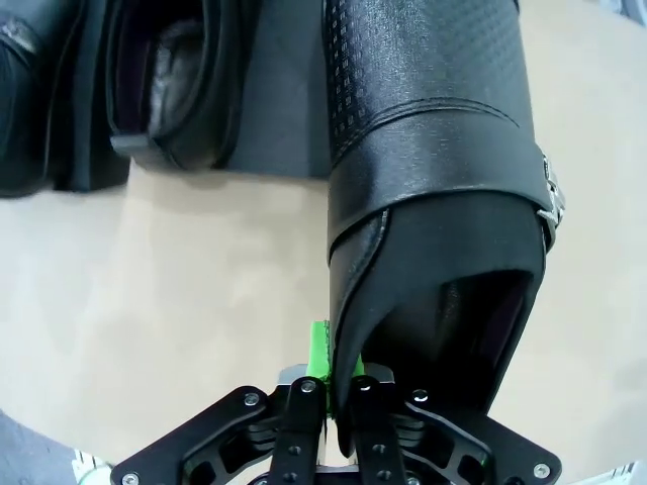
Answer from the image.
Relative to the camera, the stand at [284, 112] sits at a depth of 24.3 centimetres.
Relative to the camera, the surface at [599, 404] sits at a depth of 29.8 centimetres.
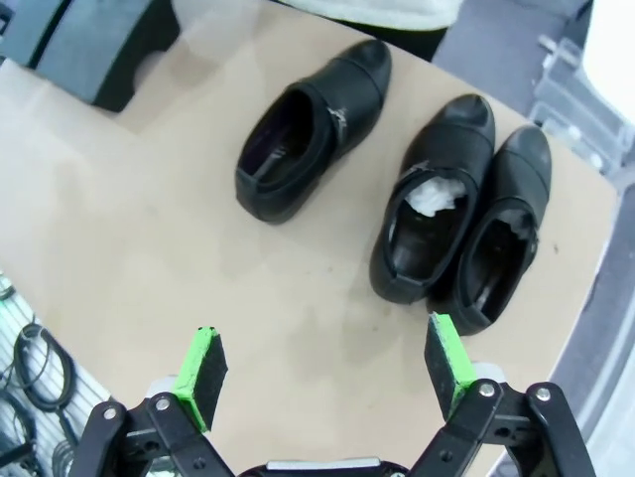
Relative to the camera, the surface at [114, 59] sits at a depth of 38.3 centimetres.
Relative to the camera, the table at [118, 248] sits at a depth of 41.8 centimetres.
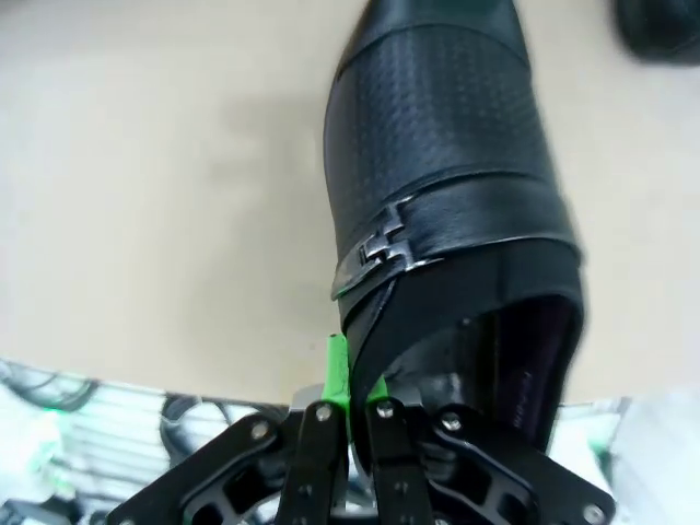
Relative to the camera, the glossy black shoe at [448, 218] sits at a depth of 10.8 centimetres.
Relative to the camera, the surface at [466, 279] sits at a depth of 10.3 centimetres.
